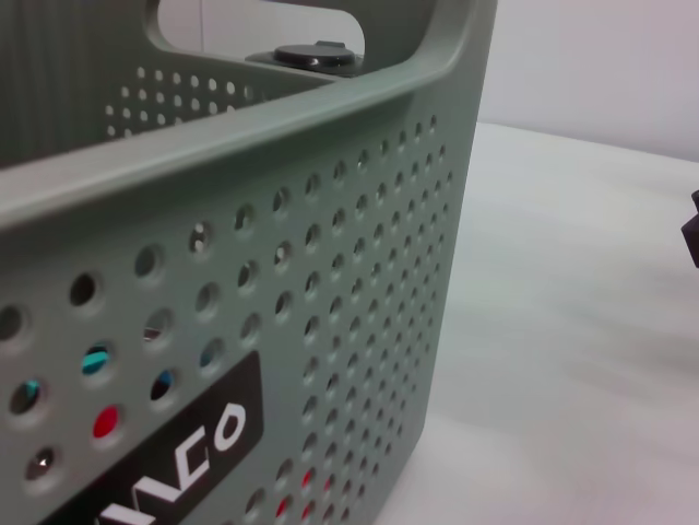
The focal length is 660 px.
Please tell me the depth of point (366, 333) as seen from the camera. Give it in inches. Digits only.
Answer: 7
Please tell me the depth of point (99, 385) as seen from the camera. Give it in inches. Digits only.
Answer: 4
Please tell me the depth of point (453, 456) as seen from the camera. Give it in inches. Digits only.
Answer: 11
